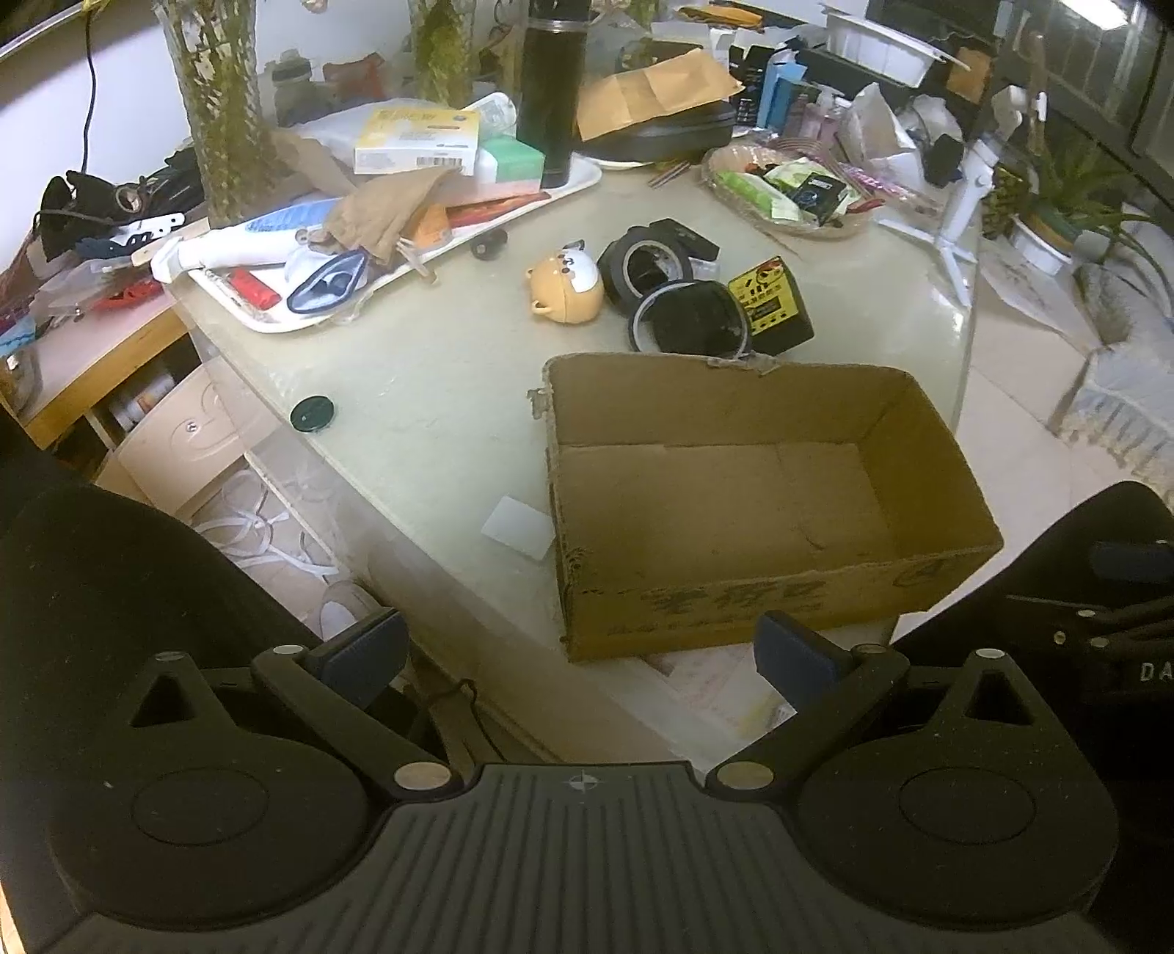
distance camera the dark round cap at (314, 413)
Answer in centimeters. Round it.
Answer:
In this image, the depth of the dark round cap at (314, 413) is roughly 33 centimeters.
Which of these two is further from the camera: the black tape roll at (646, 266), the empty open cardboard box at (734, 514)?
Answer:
Between the black tape roll at (646, 266) and the empty open cardboard box at (734, 514), the greater distance from the camera belongs to the black tape roll.
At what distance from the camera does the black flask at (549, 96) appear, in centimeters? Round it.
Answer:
The black flask at (549, 96) has a depth from the camera of 46 centimeters.
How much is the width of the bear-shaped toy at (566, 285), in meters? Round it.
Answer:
The real width of the bear-shaped toy at (566, 285) is roughly 0.06 meters.
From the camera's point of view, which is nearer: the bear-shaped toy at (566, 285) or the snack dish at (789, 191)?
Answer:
Between the bear-shaped toy at (566, 285) and the snack dish at (789, 191), the one that comes first in depth is the bear-shaped toy.
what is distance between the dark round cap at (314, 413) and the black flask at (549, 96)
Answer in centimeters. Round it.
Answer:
Between the dark round cap at (314, 413) and the black flask at (549, 96), the distance is 41 centimeters.
